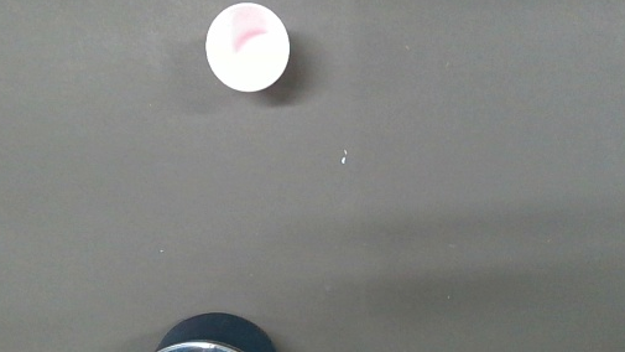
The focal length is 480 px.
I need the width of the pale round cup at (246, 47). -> Around 7.8 cm across.
